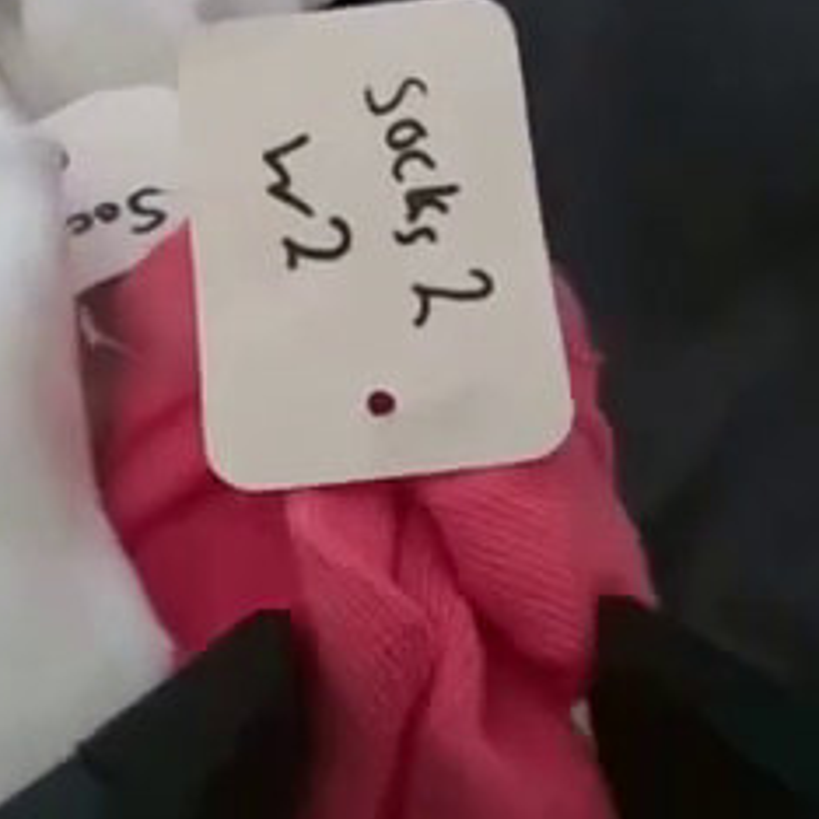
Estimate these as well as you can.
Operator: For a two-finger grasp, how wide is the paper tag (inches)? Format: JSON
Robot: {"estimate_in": 1.3}
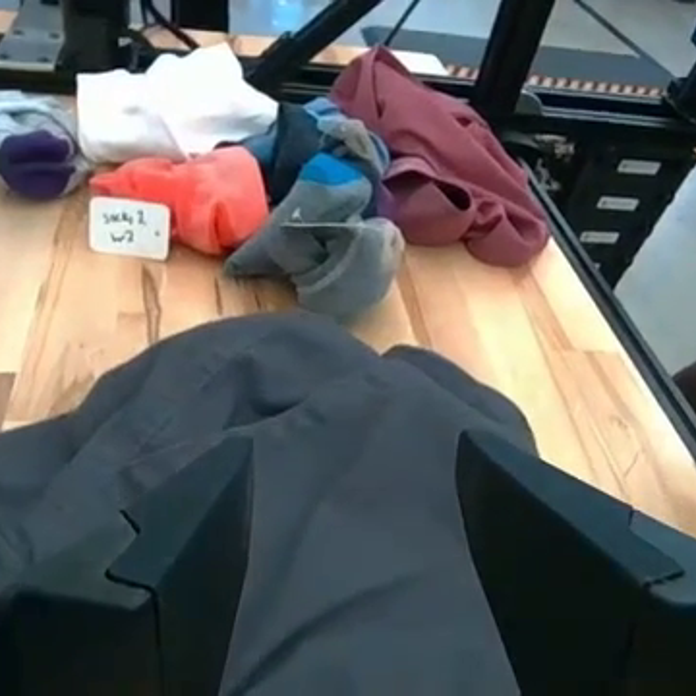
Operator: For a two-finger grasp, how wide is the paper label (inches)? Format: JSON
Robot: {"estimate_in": 1.4}
